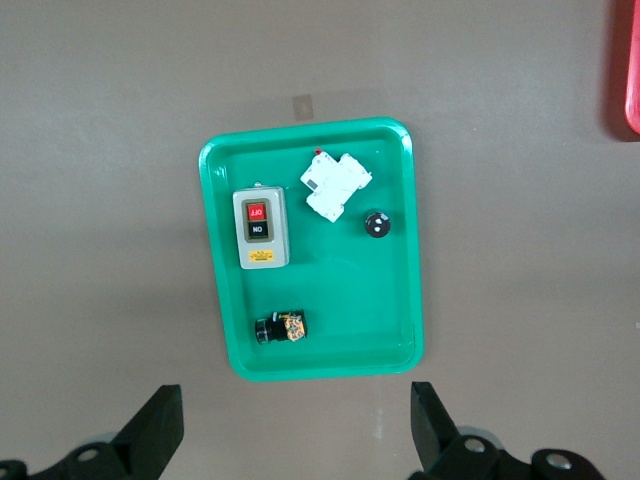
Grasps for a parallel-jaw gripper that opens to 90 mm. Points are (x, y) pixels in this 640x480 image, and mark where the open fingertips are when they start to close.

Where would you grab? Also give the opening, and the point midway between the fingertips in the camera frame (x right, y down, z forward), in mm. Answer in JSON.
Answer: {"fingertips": [[252, 330], [313, 316]], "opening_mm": 88, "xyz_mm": [-57, 110, 539]}

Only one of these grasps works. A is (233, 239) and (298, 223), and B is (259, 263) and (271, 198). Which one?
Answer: A

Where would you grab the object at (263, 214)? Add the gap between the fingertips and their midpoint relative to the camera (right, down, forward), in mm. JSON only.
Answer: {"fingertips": [[232, 217], [298, 233]], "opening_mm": 87, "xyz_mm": [-74, -24, 496]}

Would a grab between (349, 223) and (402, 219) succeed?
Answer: Yes

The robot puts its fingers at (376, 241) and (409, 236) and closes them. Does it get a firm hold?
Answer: No

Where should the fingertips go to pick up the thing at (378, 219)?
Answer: [[357, 230], [394, 212]]

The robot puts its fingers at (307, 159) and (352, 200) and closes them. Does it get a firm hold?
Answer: Yes

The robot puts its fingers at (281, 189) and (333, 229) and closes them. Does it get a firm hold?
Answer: No

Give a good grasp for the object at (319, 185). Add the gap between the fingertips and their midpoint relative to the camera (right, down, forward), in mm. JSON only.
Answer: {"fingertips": [[308, 151], [352, 207]], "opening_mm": 90, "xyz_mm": [10, -82, 494]}

